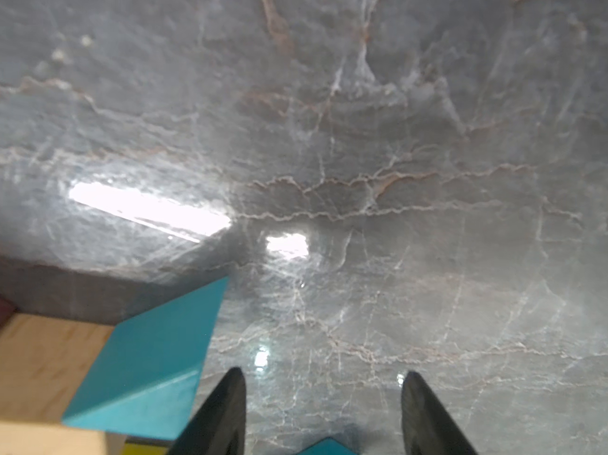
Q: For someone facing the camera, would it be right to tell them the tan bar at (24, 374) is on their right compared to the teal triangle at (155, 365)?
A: Yes.
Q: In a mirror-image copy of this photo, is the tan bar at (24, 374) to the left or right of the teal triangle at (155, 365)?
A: Right.
